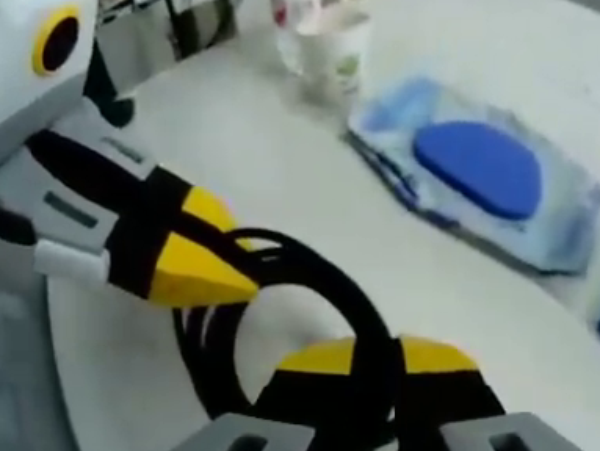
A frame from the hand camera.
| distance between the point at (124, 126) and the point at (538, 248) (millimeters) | 471 |
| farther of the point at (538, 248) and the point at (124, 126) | point at (124, 126) |
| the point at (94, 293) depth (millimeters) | 229 |
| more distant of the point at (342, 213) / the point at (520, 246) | point at (342, 213) |
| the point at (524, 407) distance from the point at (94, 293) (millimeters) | 298 |
